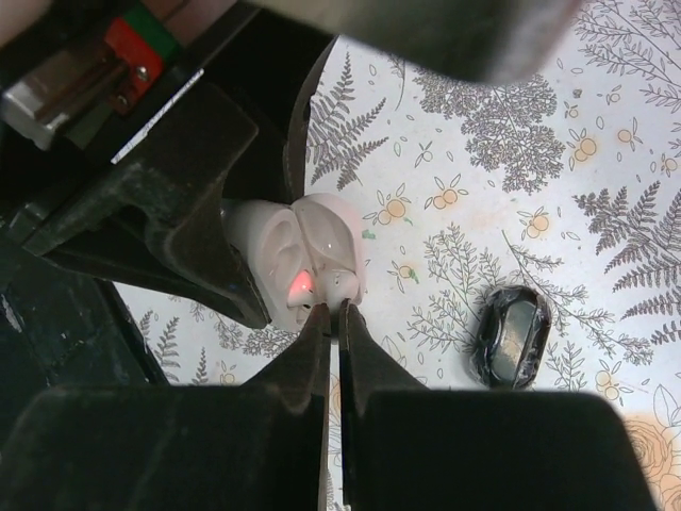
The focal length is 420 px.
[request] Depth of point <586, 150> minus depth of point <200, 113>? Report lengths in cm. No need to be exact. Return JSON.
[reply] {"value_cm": 21}
